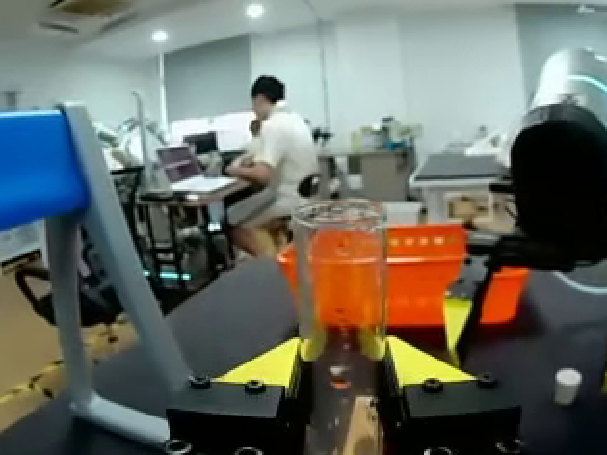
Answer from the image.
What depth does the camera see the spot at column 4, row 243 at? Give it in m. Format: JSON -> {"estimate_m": 3.48}
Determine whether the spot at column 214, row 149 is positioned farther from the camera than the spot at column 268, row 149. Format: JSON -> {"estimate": true}
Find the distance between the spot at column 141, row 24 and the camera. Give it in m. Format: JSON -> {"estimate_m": 3.99}
